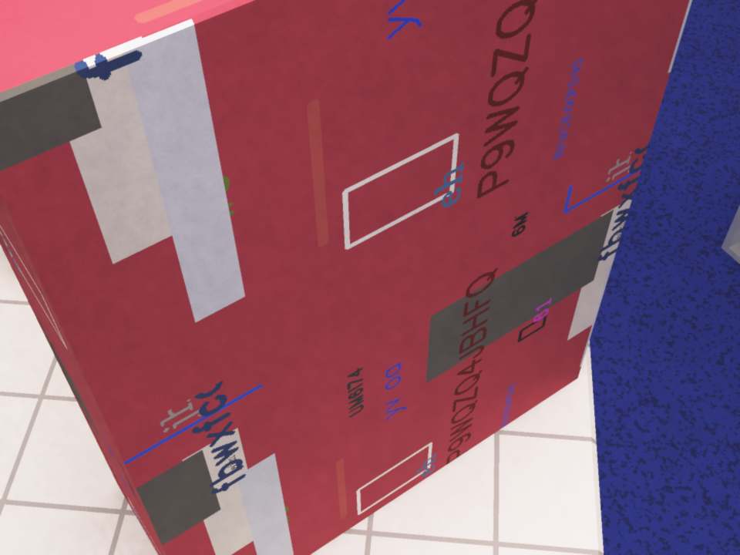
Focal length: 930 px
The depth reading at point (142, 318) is 17.0 centimetres.
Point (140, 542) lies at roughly 29.7 centimetres from the camera.
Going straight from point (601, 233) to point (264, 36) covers 14.8 centimetres.
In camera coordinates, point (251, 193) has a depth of 16.5 centimetres.
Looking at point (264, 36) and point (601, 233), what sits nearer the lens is point (264, 36).
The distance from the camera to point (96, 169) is 14.1 centimetres.
